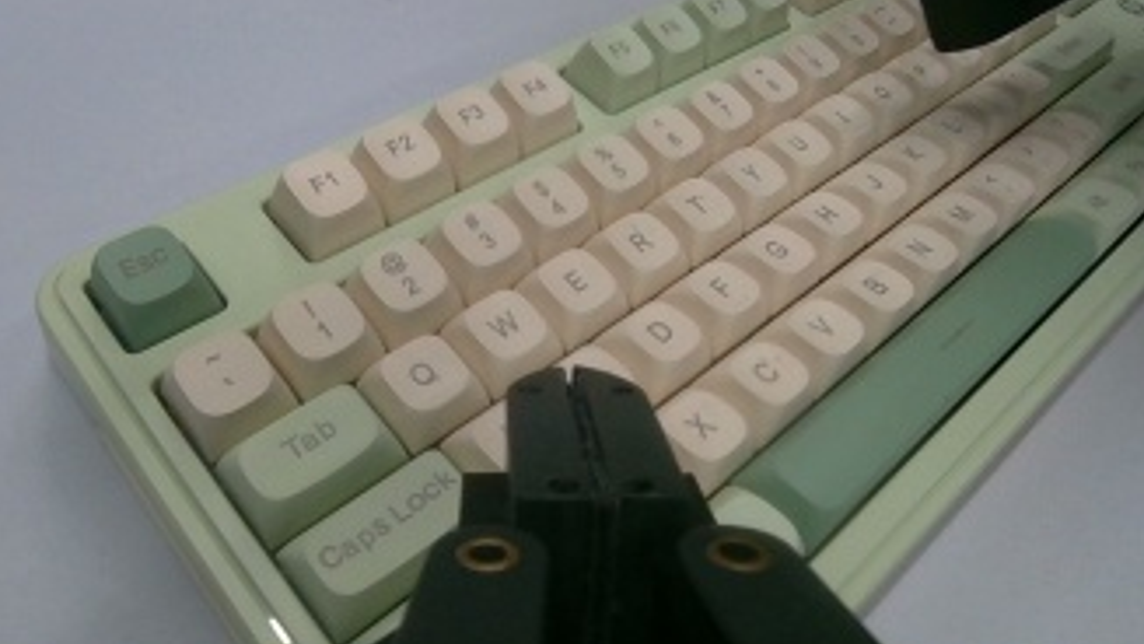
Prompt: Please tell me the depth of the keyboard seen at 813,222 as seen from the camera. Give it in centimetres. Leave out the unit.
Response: 16.8

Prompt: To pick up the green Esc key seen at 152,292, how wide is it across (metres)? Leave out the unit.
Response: 0.020

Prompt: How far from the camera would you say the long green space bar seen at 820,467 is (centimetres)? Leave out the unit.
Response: 13.5

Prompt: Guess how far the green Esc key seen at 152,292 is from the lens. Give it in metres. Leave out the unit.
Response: 0.133

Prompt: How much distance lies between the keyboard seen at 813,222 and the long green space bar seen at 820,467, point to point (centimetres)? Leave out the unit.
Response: 6.2

